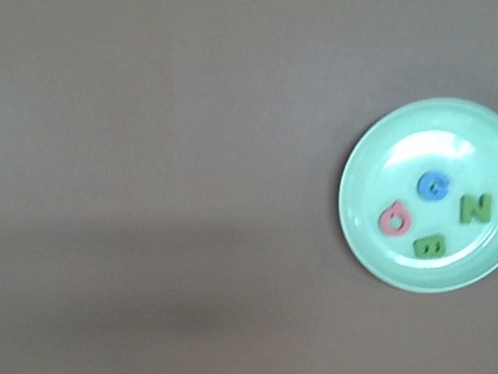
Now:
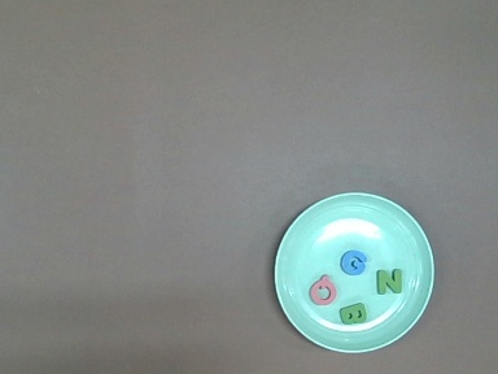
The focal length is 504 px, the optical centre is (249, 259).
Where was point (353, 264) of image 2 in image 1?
[432, 188]
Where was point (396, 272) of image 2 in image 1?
[484, 197]
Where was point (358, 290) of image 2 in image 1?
[437, 218]
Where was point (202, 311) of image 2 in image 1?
[254, 241]
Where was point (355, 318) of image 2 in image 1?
[432, 252]
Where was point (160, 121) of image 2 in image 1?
[203, 15]
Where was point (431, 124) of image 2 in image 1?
out of view
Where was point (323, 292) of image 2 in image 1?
[395, 221]
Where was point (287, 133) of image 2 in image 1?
[357, 26]
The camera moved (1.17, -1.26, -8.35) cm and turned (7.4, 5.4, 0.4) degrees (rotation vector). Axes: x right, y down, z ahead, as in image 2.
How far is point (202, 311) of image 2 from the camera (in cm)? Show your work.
In image 1: (254, 241)
Lens distortion: small
Corrected for the turn = (254, 241) rotated by (-7.4, -5.4, -0.4) degrees = (206, 306)
Shift in y = 306 - 311 = -5 px, too small to triangulate
Depth ≈ 64.0 cm
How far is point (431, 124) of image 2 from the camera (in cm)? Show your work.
In image 1: out of view, so can't triangulate
Depth ≈ 63.0 cm
